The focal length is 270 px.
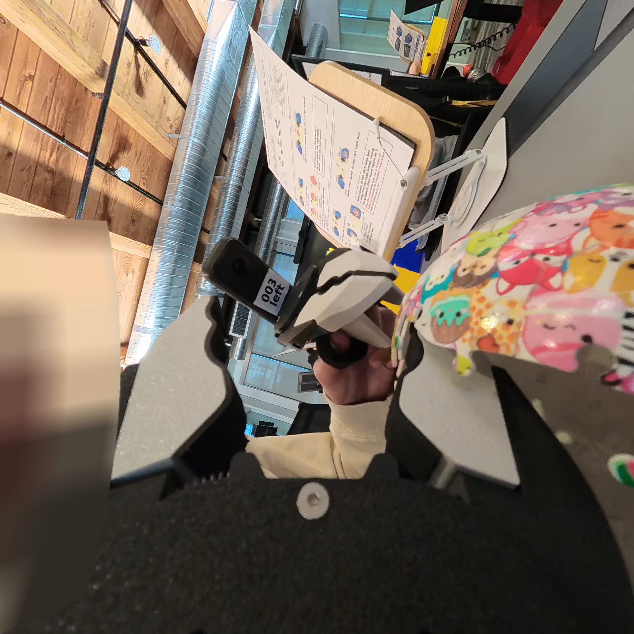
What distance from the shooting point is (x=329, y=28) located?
480.1 cm

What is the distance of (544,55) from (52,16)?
289.3cm

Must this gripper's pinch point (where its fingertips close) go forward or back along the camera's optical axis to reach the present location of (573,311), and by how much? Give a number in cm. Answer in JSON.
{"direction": "back", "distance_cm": 8.6}

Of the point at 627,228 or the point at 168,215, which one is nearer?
the point at 627,228

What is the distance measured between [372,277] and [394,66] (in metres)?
6.27

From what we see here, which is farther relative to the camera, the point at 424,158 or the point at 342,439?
the point at 424,158

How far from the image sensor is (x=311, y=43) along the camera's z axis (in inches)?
181.02

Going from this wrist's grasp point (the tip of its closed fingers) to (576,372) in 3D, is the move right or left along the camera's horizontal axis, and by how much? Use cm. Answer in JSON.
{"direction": "right", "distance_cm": 5.3}

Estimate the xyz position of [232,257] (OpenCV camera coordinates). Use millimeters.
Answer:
(-75, -53, 234)

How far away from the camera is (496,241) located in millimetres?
80

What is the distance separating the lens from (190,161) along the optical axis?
276.5 cm

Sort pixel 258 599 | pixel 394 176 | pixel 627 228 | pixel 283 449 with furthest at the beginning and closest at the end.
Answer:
pixel 283 449 > pixel 394 176 > pixel 627 228 > pixel 258 599

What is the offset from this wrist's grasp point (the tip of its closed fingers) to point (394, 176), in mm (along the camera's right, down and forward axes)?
(116, -201, 257)

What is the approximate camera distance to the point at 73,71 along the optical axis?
208.3cm

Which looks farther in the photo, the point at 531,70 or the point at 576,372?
the point at 531,70

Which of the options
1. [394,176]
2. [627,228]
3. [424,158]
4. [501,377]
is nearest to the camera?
[627,228]

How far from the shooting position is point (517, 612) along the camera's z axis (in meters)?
0.04

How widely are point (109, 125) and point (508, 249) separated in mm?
3603

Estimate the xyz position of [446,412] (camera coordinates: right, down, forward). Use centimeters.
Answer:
(3.4, 2.5, 7.0)

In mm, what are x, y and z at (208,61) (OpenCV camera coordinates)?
(-1113, -2621, 2730)

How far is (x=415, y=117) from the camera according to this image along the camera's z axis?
329 mm

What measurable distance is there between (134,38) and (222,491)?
12.860ft

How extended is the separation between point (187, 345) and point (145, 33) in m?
4.06

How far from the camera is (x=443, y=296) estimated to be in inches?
3.32

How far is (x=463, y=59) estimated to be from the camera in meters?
3.73

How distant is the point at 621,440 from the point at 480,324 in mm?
33

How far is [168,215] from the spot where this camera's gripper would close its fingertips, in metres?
3.24
